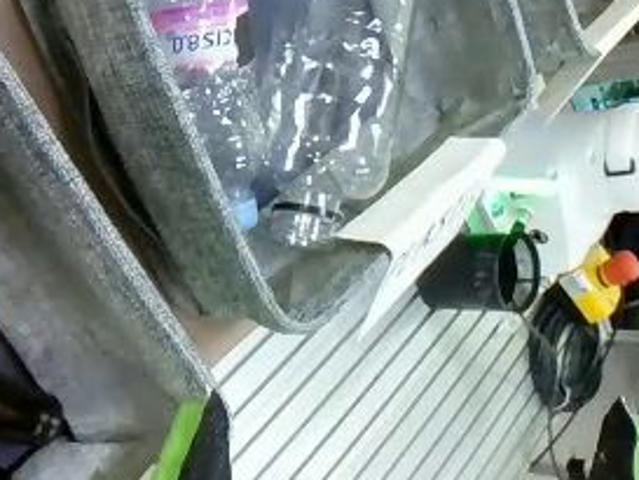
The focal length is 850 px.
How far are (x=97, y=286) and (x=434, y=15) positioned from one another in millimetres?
318

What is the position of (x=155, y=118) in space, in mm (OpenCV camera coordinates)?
(-71, -53, 361)

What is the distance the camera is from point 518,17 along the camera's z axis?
21.03 inches

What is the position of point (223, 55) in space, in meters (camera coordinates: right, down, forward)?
(-0.052, -0.100, 0.450)

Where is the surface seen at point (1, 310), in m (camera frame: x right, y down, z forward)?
(-0.154, 0.034, 0.390)

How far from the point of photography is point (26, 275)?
0.378 m

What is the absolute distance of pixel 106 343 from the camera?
0.383m

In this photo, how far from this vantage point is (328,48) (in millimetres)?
511

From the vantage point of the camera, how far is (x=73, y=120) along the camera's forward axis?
0.425 meters

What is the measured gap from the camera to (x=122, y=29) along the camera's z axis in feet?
1.092

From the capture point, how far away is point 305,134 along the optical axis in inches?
19.51

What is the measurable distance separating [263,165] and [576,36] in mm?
256

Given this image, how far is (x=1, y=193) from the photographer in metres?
0.352

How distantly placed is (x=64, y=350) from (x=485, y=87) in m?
0.332

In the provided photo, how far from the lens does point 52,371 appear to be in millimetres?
406

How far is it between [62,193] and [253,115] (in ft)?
0.568

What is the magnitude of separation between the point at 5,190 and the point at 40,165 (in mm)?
49

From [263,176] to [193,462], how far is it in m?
0.360
